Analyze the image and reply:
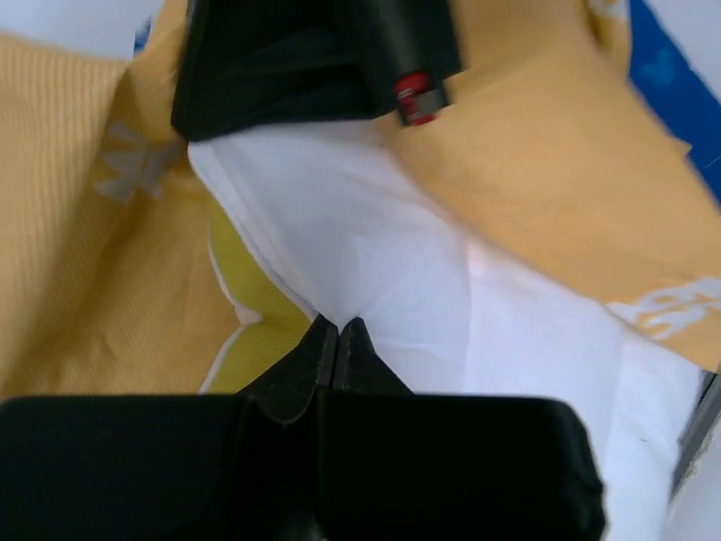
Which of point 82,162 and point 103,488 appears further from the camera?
point 82,162

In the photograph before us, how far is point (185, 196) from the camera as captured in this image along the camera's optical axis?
250 millimetres

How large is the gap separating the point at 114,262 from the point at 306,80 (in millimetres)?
162

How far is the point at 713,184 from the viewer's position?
0.420 m

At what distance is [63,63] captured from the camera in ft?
0.456

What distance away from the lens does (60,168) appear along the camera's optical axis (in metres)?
0.146

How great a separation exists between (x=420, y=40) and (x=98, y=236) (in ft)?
0.531

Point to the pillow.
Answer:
[383, 248]

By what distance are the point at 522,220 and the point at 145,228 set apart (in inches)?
8.09

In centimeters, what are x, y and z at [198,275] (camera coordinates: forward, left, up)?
(25.7, 9.4, -0.1)

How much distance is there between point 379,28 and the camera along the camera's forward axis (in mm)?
115

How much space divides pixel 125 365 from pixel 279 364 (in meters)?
0.183

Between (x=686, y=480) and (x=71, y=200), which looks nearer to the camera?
(x=71, y=200)

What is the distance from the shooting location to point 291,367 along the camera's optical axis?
0.313ft

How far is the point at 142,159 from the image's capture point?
195 mm

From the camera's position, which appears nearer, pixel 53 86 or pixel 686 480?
pixel 53 86

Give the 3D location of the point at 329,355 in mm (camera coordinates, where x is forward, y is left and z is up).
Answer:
(105, 7, -19)

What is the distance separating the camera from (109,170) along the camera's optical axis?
180mm
